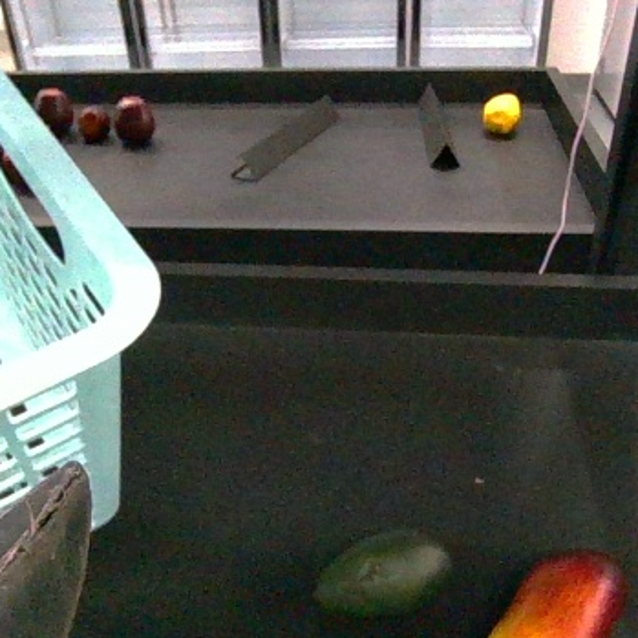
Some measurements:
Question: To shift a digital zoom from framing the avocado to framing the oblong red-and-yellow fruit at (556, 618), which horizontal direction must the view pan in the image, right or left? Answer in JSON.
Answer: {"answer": "right"}

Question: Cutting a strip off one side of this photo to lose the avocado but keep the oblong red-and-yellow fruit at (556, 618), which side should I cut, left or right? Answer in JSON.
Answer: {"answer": "left"}

